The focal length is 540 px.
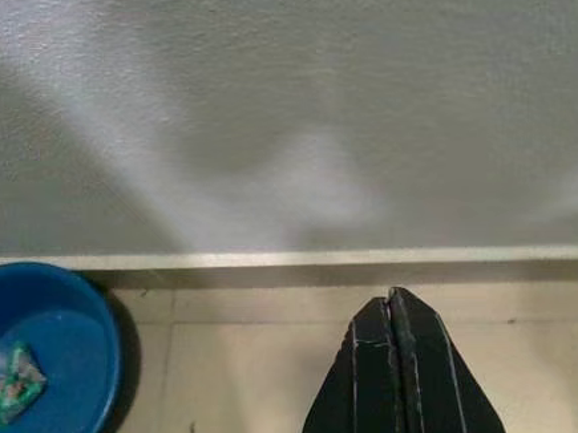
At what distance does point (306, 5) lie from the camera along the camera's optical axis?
26.4cm

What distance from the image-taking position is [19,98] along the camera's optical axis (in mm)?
353

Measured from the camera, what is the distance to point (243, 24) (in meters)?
0.28

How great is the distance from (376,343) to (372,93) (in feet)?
0.83

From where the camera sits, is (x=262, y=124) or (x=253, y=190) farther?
(x=253, y=190)

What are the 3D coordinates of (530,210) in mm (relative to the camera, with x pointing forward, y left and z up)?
(465, -213, 5)

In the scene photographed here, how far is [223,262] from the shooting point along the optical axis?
0.67m

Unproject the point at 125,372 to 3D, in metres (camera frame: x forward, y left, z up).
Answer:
(0.754, 0.226, -0.217)

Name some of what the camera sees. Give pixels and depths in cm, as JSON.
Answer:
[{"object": "small packet", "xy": [17, 379], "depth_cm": 75.4}]

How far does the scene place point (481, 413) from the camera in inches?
2.90

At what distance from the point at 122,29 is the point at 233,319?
1.732 feet

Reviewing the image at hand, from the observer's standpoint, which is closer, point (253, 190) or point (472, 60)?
point (472, 60)

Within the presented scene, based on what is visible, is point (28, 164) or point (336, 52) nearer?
point (336, 52)

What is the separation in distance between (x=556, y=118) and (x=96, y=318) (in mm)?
631

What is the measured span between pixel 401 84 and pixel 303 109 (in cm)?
6.3

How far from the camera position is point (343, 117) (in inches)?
13.45

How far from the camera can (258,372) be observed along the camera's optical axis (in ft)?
2.37

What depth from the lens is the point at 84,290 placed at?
0.69 m
